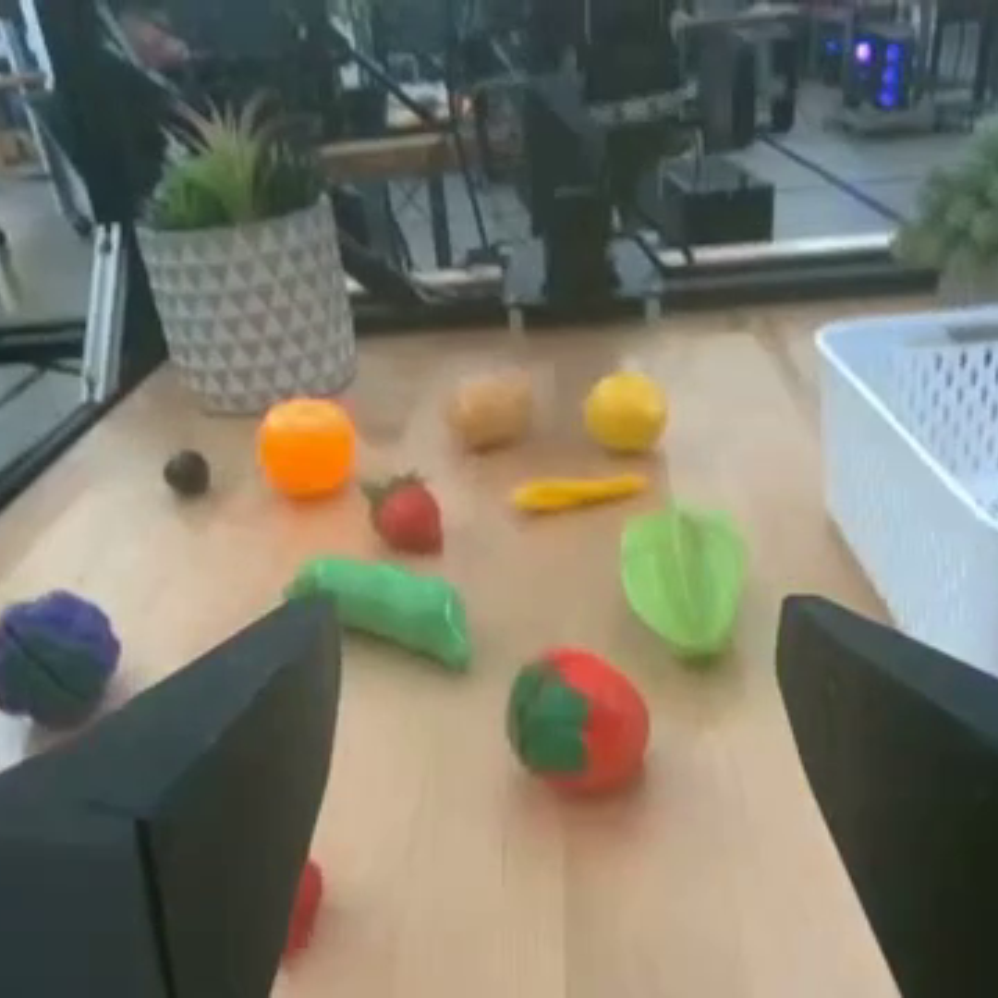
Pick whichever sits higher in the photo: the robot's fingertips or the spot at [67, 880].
The robot's fingertips
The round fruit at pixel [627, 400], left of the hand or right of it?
Right
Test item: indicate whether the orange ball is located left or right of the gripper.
Left
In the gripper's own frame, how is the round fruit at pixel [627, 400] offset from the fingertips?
Right: 2.6 inches, then down: 2.7 inches, then forward: 14.9 inches
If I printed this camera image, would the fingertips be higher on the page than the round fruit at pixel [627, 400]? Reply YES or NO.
NO
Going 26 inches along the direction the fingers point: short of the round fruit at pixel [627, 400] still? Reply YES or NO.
NO
